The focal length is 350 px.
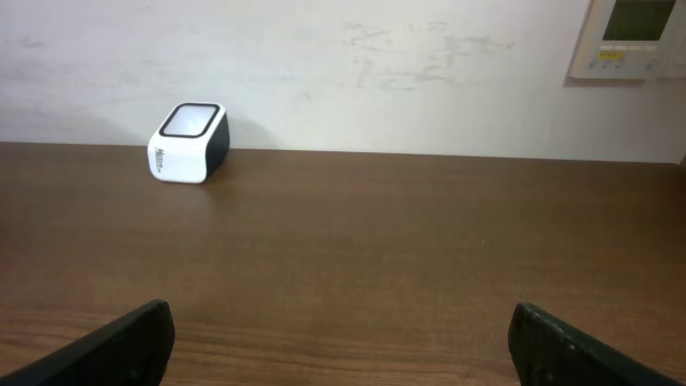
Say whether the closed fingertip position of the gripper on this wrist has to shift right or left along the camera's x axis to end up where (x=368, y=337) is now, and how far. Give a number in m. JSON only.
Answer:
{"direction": "right", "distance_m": 0.024}

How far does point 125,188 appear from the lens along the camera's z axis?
19.84 inches

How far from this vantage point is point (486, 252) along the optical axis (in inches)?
15.34

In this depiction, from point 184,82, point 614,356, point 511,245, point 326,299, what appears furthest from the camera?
point 184,82

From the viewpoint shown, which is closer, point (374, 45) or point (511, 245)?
point (511, 245)

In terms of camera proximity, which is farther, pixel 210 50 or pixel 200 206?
pixel 210 50

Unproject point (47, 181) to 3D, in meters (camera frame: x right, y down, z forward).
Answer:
(-0.441, -0.015, 0.520)

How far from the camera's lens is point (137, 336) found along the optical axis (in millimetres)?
79

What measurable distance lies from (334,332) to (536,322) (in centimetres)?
23.5

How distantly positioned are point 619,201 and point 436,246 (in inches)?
12.26

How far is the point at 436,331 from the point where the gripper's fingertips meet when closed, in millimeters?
234

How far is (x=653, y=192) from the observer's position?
52.2 centimetres

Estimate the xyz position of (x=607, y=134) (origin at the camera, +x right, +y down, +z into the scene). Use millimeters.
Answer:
(469, -100, 604)

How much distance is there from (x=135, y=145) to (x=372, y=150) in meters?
0.444

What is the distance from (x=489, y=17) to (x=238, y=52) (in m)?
0.398

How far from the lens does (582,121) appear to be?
1.955ft

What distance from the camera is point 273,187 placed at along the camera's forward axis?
1.687 ft

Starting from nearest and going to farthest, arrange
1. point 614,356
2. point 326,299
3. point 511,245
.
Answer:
point 614,356 → point 326,299 → point 511,245

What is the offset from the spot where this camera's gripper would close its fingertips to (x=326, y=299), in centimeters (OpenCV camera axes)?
(-1.3, 6.7, 23.2)

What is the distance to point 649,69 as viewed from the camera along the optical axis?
0.549m

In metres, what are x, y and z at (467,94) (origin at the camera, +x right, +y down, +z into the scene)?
(0.215, -0.163, 0.583)

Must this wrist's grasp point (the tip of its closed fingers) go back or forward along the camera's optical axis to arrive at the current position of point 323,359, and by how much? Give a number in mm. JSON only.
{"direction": "forward", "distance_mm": 177}

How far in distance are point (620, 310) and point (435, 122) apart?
15.00 inches

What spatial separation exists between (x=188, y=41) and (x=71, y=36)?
19.5cm

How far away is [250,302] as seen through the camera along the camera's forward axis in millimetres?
321

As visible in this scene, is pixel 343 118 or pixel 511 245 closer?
pixel 511 245

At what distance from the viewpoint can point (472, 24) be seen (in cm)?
53.2
